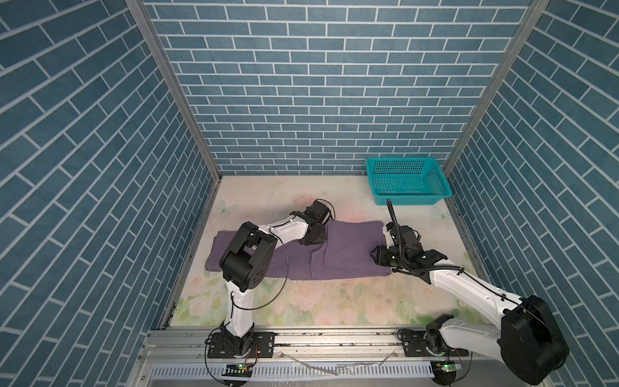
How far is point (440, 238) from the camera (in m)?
1.023
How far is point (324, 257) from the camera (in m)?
0.920
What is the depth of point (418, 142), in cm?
111.5
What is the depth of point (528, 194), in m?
0.762
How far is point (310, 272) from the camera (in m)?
0.881
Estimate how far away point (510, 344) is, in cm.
42.8
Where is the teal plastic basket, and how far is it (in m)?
(414, 180), 1.225 m
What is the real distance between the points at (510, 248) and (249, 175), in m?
1.171
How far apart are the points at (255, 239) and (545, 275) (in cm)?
83.9
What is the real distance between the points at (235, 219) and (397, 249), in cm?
73.1
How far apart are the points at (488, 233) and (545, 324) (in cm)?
58.5
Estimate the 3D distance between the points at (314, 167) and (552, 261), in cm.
95.8
